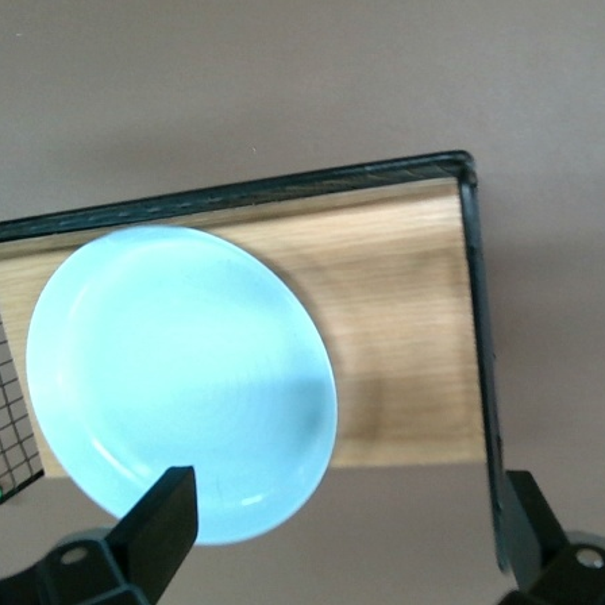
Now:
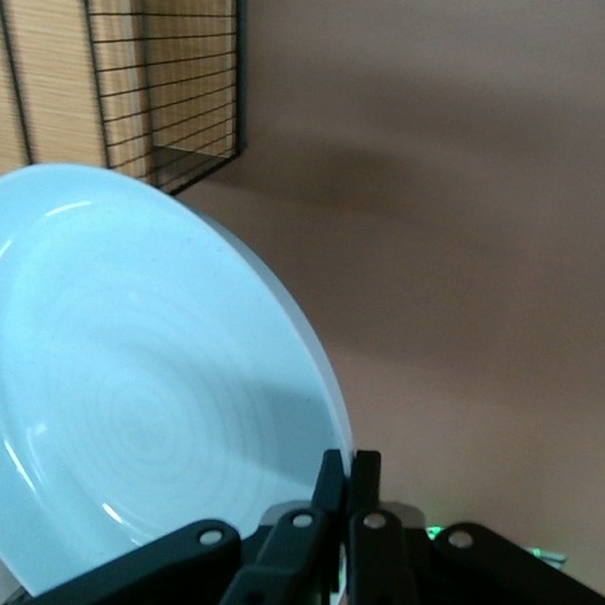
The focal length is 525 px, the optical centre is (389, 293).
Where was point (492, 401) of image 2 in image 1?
out of view
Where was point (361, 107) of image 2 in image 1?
out of view
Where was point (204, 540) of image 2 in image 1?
on the gripper
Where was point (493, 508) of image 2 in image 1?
out of view
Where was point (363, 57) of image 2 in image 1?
out of view
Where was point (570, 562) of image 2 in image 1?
out of view
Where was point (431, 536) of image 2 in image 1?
on the gripper
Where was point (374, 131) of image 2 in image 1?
out of view
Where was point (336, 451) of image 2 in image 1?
on the gripper
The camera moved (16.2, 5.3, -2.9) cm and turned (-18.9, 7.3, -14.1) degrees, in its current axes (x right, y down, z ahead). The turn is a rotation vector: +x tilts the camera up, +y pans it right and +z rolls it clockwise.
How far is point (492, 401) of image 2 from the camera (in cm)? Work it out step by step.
Same point in image 1: out of view, so can't triangulate
Estimated depth: about 56.5 cm
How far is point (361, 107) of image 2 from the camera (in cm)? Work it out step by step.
Same point in image 1: out of view, so can't triangulate
Estimated depth: about 43.7 cm
